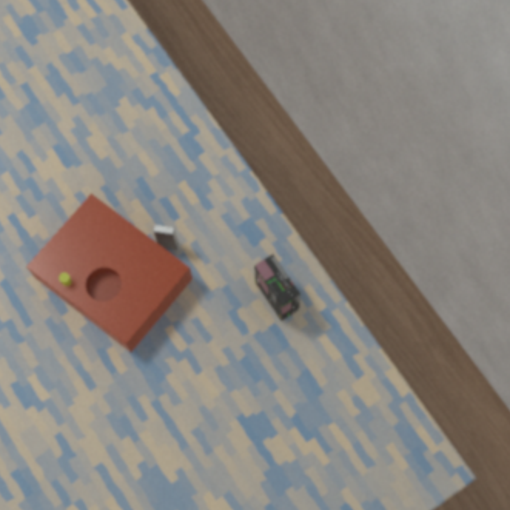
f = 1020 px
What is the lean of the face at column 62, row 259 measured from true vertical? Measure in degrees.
90

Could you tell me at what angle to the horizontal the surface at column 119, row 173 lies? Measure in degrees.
0

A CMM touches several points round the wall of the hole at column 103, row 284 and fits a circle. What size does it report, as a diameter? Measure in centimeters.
4

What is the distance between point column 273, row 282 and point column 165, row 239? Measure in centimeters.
13

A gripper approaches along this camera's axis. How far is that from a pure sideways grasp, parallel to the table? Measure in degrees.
72

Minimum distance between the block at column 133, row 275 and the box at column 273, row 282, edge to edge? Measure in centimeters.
7

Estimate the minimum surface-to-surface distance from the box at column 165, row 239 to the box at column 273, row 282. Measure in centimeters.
9

